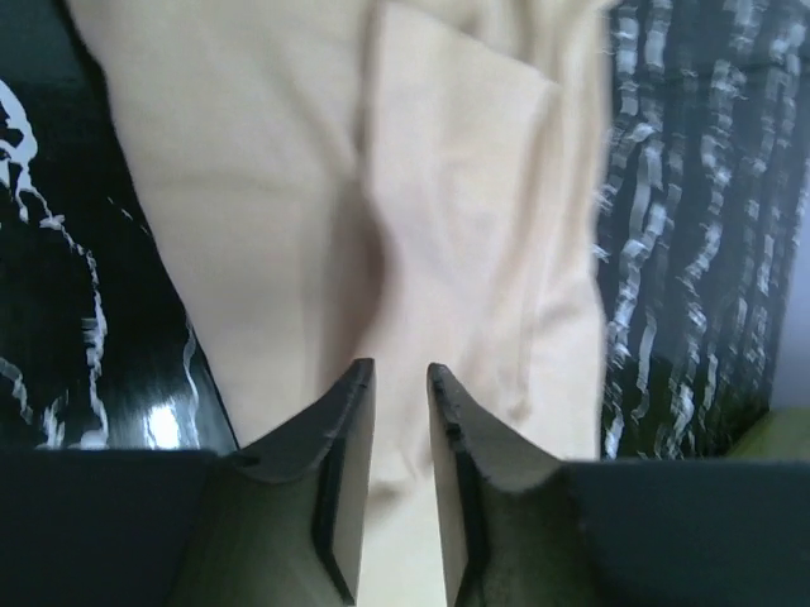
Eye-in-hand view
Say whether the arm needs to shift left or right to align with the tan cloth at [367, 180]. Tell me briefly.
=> Hmm, left.
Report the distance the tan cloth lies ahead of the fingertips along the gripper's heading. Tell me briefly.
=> 7.3 centimetres from the fingertips.
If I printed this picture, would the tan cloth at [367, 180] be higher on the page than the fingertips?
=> Yes.
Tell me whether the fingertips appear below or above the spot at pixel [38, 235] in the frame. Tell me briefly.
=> In the frame, the fingertips are below the spot at pixel [38, 235].
